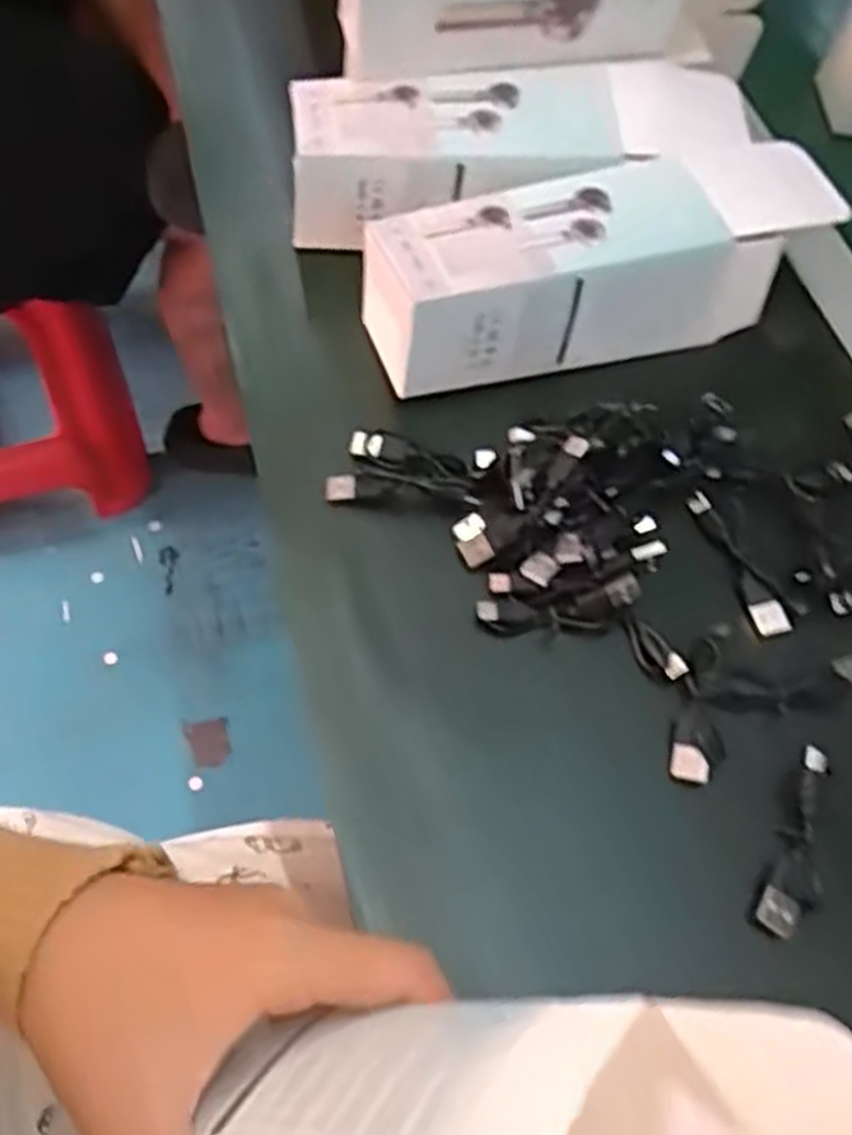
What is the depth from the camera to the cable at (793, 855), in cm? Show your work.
Edge pixels: (825, 753), (773, 939)
Physical size across the view ≈ 7.1 cm
Size in the image = √((825 − 773)² + (939 − 753)²) = 193 px
Focal length ≈ 950 px
Distance from the camera = focal length × physical size / size in the image = 950 × 7.1 / 193 = 34.9 cm
